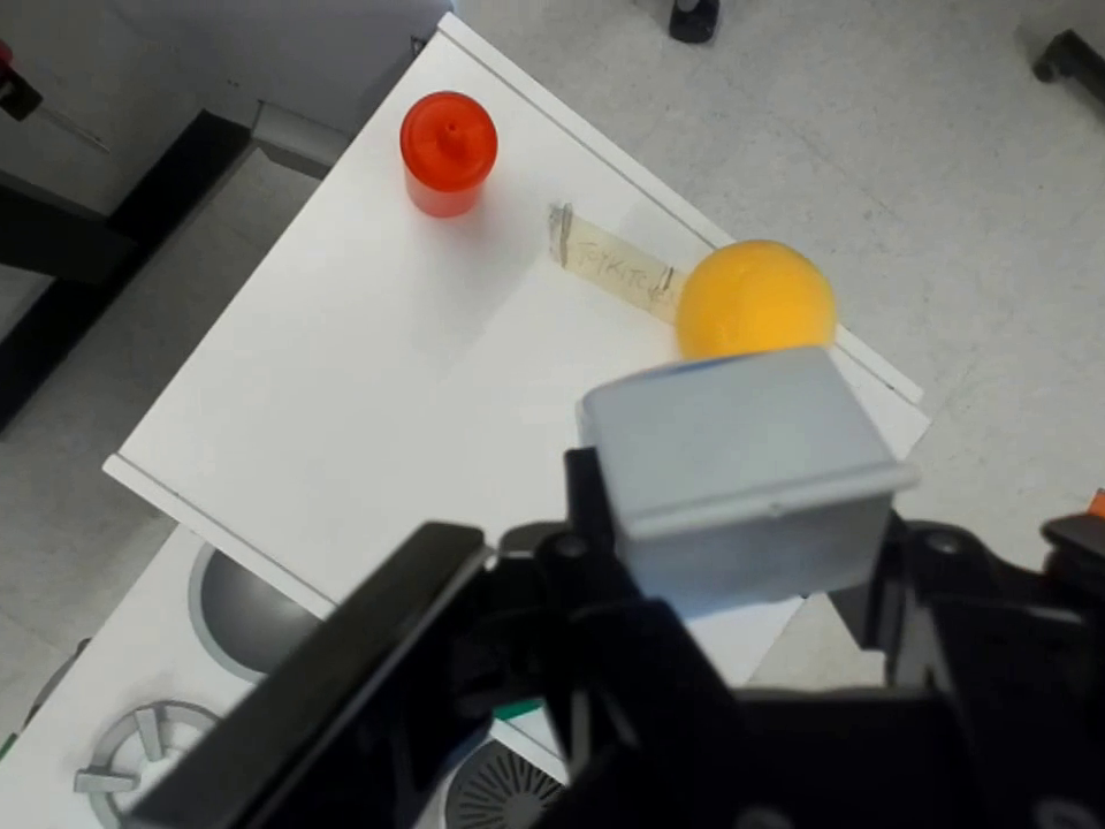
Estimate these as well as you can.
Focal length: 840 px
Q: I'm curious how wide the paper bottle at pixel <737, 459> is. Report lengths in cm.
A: 4.7 centimeters
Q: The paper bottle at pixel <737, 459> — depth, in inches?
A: 5.4 inches
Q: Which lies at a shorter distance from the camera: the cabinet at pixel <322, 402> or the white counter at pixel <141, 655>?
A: the cabinet
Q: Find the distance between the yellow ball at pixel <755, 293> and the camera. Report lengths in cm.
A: 34.3 centimeters
